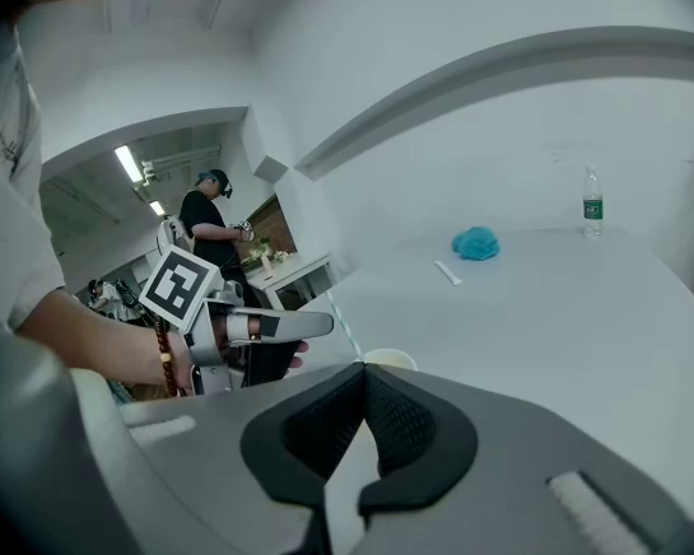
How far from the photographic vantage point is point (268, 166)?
1405mm

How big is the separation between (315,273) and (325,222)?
51.1 centimetres

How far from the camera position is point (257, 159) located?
4.585ft

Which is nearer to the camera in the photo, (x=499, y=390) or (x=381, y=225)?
(x=499, y=390)

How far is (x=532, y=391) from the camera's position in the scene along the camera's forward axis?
0.149 m

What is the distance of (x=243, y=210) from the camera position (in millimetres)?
2755

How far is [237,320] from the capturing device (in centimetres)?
17.1

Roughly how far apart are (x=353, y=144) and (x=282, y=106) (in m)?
0.746

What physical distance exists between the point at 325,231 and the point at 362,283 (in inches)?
41.72

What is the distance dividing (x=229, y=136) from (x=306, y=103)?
6.612 ft

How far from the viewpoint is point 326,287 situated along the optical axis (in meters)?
1.813

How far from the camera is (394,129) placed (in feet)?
2.823

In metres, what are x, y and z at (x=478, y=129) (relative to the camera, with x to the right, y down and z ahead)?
(0.551, -0.646, 0.590)

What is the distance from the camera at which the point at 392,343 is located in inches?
13.48

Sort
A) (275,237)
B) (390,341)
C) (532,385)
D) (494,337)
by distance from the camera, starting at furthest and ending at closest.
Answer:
(275,237) > (390,341) > (494,337) > (532,385)

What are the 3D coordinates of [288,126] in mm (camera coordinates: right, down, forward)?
(-475, -1150, 1237)

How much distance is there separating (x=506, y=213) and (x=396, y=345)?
812 mm

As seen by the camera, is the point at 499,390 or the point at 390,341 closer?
the point at 499,390

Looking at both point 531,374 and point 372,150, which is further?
point 372,150

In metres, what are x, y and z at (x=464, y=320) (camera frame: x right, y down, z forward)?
(0.217, 0.081, 0.316)

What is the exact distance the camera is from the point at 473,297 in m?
0.363

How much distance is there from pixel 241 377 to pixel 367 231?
1.264 meters

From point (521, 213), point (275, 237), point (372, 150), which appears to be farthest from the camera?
point (275, 237)
